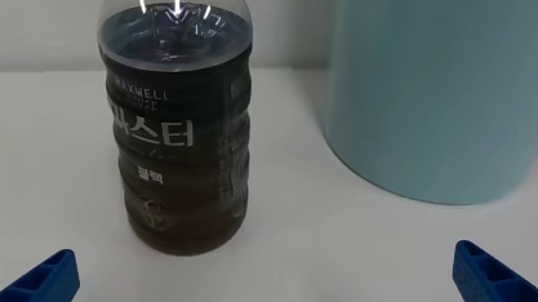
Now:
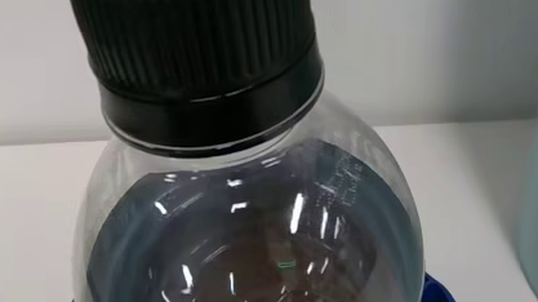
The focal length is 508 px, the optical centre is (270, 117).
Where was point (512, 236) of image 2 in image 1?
[325, 126]
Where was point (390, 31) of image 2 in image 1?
[255, 1]
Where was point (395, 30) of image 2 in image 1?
[258, 0]
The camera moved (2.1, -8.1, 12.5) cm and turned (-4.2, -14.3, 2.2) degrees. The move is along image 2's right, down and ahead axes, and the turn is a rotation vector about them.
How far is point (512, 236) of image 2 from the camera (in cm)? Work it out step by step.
Same point in image 1: (325, 126)
Lens distortion: small
With the camera's turn undone = (325, 126) rotated by (4.2, 14.3, -2.2) degrees = (460, 83)
Parallax in y = 83 − 236 = -153 px
Pixels from centre = 83 − 117 = -34 px
Depth = (focal length × move down − pixels from centre × move ahead) ÷ parallax = (508 × (-8.1) − (-34) × 12.5) ÷ (-153) = (-4114.8 − (-425)) ÷ (-153) = -3689.8 ÷ (-153) = 24.1 cm
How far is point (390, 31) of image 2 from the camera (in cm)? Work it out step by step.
Same point in image 1: (255, 1)
Lens distortion: small
With the camera's turn undone = (255, 1) rotated by (4.2, 14.3, -2.2) degrees = (379, -44)
Parallax in y = -44 − 31 = -75 px
Pixels from centre = -44 − 117 = -161 px
Depth = (focal length × move down − pixels from centre × move ahead) ÷ parallax = (508 × (-8.1) − (-161) × 12.5) ÷ (-75) = (-4114.8 − (-2012.5)) ÷ (-75) = -2102.3 ÷ (-75) = 28.0 cm
